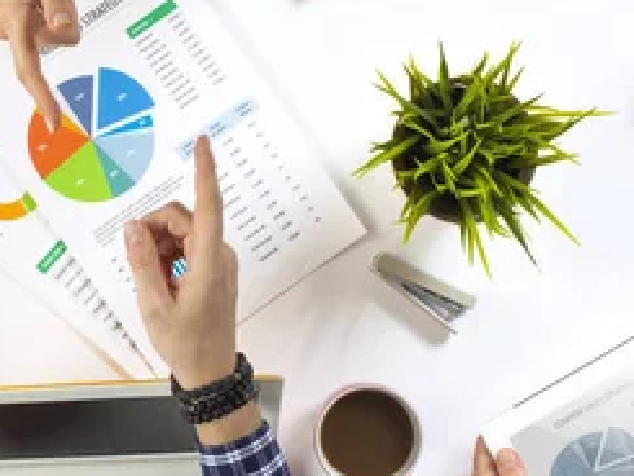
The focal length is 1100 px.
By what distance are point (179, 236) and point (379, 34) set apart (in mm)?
335

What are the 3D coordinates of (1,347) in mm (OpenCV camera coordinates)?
(-341, 120, 1171)

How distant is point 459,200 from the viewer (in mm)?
1065

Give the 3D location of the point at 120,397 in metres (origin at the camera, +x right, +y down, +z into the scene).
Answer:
(-0.19, 0.16, 1.08)

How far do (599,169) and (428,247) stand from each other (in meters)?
0.20

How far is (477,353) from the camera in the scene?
1215mm

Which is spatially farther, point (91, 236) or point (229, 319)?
point (91, 236)

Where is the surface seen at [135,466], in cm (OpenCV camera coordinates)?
(-19, 23, 114)

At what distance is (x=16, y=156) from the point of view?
114 cm

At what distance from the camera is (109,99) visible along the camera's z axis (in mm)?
1146

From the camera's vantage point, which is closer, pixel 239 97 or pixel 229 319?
pixel 229 319

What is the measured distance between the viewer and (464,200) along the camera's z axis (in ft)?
3.46

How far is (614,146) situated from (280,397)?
0.44 m

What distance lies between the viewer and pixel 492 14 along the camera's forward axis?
1204 mm

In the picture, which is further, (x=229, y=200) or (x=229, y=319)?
(x=229, y=200)

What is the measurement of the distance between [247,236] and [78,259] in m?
0.18

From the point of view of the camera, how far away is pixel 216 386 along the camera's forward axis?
994mm

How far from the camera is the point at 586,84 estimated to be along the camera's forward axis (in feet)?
4.00

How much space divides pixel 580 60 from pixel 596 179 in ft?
0.42

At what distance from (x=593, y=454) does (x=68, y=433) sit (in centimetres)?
55

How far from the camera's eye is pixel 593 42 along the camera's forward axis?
4.00 feet
